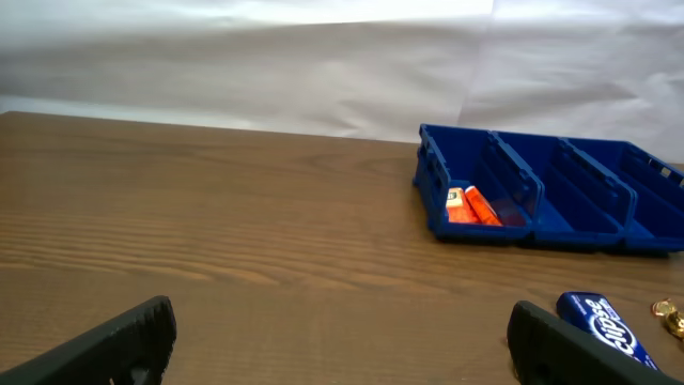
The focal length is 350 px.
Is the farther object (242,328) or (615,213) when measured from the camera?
(615,213)

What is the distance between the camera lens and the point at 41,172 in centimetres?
44.7

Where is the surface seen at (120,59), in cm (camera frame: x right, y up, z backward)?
(-34.9, 21.9, -56.0)

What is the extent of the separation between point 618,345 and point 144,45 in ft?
2.260

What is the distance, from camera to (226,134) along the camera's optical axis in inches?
23.38

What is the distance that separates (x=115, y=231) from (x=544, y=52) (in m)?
0.637

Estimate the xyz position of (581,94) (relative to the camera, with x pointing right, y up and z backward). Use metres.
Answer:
(0.410, 0.164, -0.568)

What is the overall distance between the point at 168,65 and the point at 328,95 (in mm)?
266

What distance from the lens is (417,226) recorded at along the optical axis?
41.5 centimetres

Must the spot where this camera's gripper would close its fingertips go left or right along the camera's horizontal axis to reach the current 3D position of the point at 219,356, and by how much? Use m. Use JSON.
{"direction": "left", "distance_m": 0.086}

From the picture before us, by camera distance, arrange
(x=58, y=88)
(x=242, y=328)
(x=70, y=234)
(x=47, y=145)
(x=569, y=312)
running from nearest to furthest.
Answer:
(x=242, y=328) → (x=569, y=312) → (x=70, y=234) → (x=47, y=145) → (x=58, y=88)

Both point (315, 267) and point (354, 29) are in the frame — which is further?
point (354, 29)

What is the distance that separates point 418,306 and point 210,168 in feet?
1.107

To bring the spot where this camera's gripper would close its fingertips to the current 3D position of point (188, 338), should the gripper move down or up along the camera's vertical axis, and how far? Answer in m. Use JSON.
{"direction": "down", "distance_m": 0.077}

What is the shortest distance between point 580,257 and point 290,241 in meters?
0.326

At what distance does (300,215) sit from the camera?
41.4 cm

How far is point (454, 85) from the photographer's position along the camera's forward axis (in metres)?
0.562

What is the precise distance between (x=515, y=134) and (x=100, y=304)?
0.514 meters

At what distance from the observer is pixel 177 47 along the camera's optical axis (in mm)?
547

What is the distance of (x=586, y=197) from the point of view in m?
0.411

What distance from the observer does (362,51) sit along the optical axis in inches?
21.19

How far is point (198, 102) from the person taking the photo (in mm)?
594

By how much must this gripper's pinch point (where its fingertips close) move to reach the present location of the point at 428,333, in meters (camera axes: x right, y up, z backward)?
(0.078, -0.081, -0.192)

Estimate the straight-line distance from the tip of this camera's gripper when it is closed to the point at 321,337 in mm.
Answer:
199

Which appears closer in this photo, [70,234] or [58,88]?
[70,234]

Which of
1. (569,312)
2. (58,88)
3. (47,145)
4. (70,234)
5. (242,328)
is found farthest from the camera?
(58,88)

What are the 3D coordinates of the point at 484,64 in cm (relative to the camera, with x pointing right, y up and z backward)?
(23.7, 20.3, -54.3)
